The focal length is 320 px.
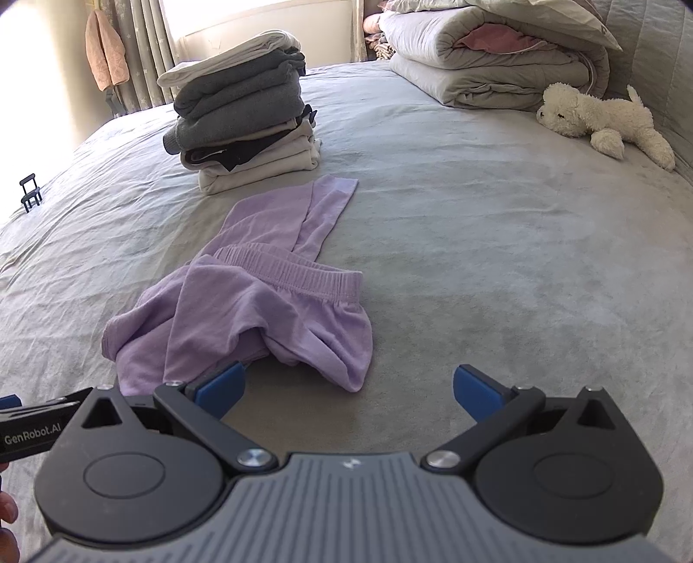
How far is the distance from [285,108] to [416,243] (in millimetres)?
247

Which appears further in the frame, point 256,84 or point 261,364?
point 256,84

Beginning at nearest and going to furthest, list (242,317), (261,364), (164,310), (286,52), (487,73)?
(242,317), (164,310), (261,364), (286,52), (487,73)

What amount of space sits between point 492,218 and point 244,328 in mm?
271

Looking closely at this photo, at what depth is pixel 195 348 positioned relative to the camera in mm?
180

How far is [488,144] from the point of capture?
44.4 centimetres

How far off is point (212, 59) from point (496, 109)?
1.887 feet

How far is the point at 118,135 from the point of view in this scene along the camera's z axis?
38.69 inches

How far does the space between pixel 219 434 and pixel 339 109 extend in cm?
71.5

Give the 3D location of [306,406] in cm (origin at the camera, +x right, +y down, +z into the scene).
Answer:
(-2.7, 7.5, 19.4)

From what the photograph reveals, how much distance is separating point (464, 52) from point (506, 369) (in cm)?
66.3

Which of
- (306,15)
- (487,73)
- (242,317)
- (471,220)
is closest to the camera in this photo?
(242,317)

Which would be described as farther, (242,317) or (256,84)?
(256,84)

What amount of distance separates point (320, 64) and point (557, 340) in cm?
243.1

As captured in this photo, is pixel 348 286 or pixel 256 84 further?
pixel 256 84

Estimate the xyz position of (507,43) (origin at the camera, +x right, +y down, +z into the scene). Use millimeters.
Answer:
(338, -521, 474)

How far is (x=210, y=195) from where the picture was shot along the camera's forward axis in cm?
41.4

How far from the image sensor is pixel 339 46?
1847mm

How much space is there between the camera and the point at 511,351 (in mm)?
203

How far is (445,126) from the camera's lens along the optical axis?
504mm

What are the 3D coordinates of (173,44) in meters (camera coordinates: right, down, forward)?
(-1.259, -1.743, 1.547)

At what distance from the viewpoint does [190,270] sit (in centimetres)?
19.6

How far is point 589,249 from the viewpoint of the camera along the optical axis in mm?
266
